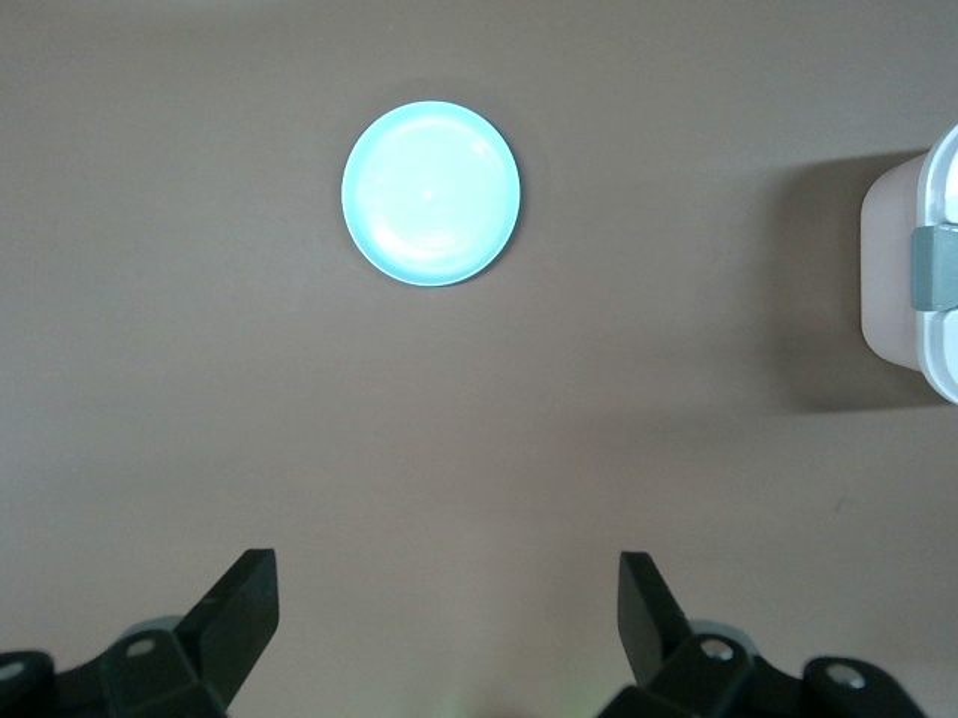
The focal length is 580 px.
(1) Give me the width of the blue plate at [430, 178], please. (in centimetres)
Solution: 18.6
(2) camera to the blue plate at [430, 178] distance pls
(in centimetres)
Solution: 60.7
